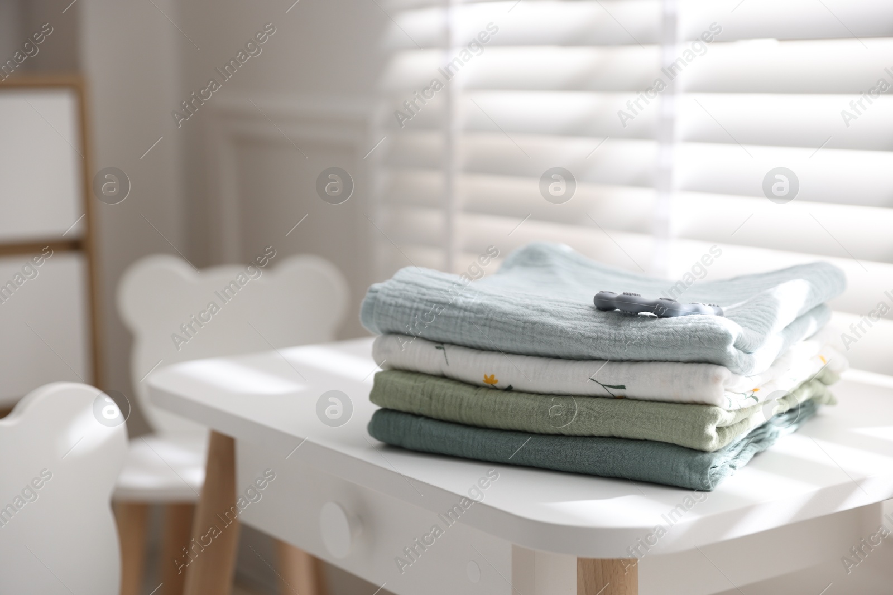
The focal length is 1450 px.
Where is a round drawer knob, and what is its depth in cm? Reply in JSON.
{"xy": [337, 529], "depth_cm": 101.5}
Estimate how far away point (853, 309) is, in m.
1.153
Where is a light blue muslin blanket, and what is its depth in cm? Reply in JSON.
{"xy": [585, 331], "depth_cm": 91.8}
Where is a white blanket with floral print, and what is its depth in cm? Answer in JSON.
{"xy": [608, 374], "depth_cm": 91.1}
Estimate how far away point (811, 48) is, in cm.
116.2
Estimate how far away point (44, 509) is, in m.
1.150
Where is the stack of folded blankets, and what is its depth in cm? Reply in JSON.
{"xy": [600, 367], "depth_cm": 91.6}
